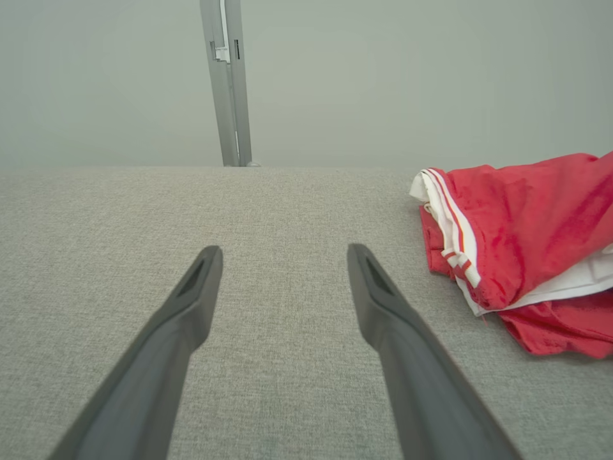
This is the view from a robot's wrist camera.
**Question:** Depth-wise, the red garment near (547, 243) or point (306, 151): which comes first?
**Answer:** red garment near (547, 243)

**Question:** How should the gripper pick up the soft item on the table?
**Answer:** Pinch a raised fold of the fabric gently and lift it slowly so it doesn't snag or slip.

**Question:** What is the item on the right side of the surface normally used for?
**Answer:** Wearing as clothing

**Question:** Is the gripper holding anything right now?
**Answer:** No, its two fingers are open with nothing between them.

